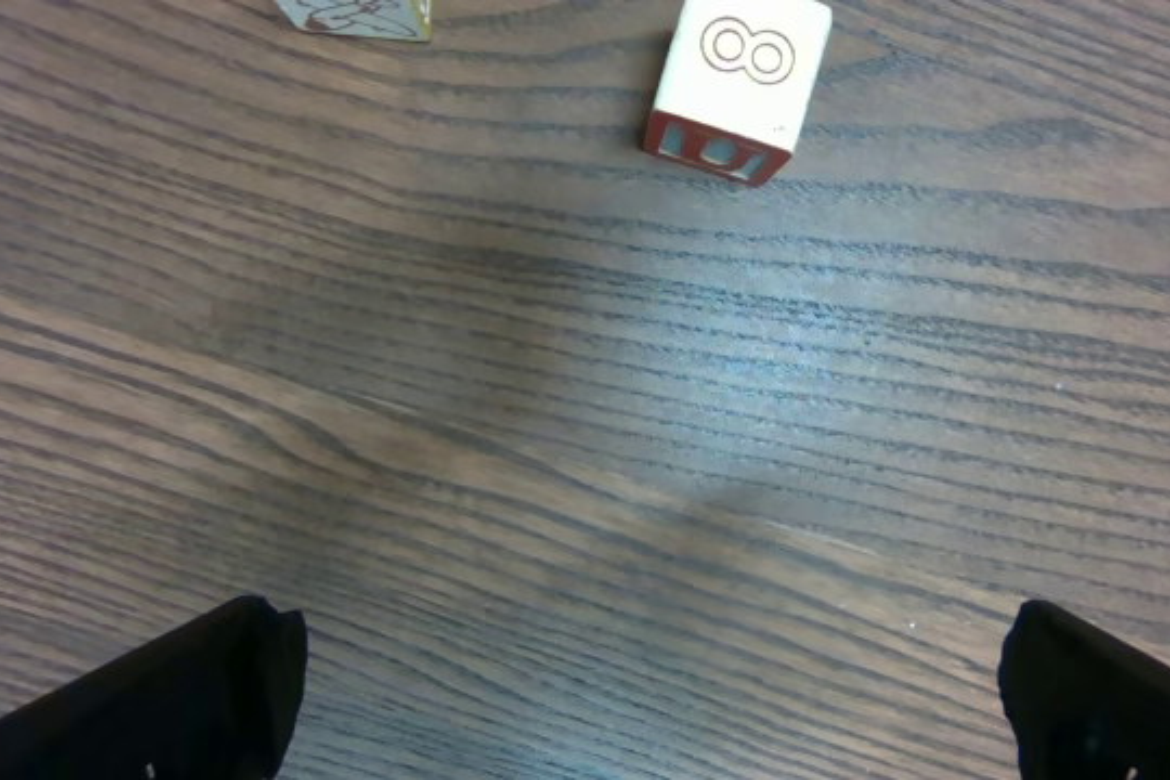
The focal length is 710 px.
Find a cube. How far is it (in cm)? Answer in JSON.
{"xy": [746, 50], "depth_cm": 13.9}
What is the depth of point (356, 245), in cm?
16.7
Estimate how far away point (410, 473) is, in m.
0.170
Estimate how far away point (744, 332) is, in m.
0.172
